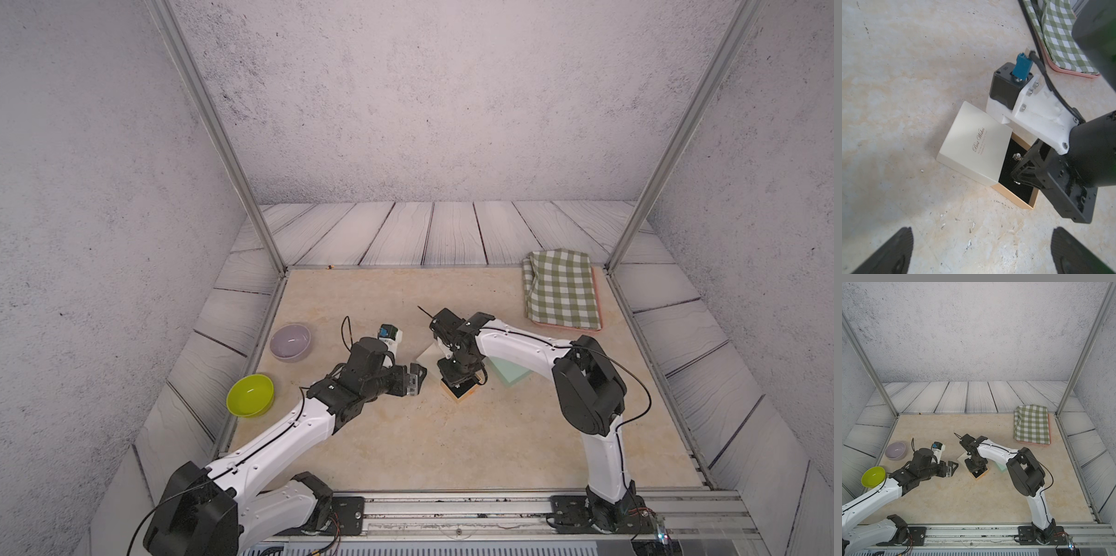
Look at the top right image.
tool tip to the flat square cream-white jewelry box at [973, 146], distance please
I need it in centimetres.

About 13.0 cm

